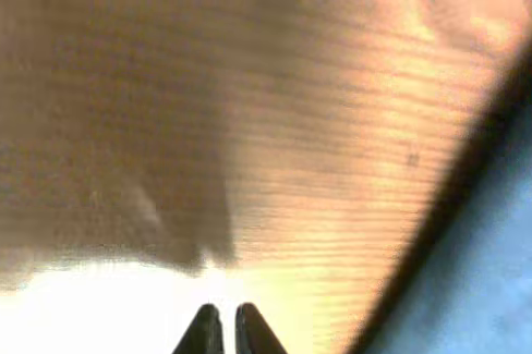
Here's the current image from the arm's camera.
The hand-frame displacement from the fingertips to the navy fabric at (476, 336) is 112 mm right, 53 mm down and 43 mm forward.
